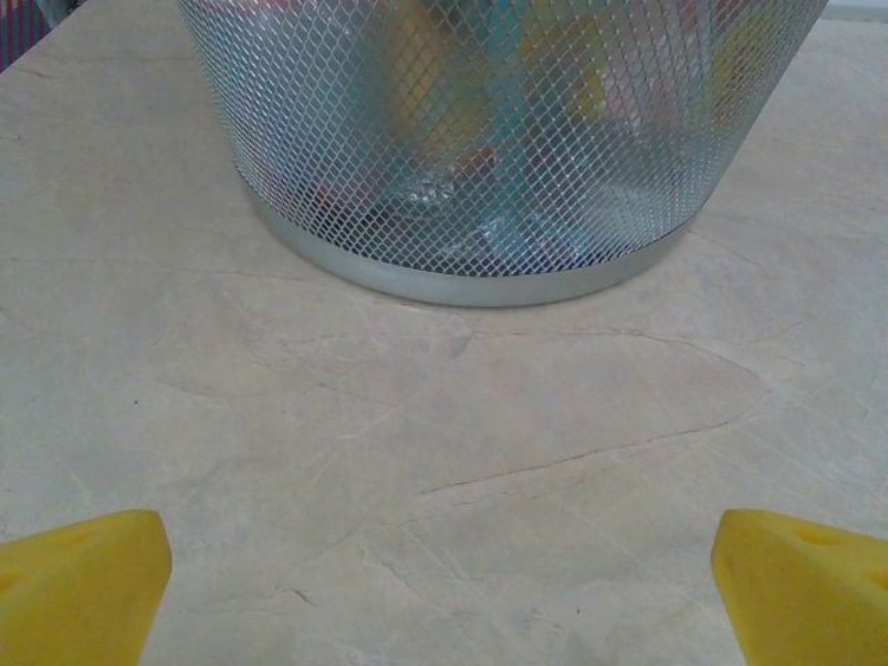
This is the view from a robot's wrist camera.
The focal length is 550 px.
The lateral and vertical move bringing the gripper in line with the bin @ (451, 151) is 0.4 cm right and 5.2 cm up.
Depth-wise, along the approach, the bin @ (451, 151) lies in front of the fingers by 8.6 cm.
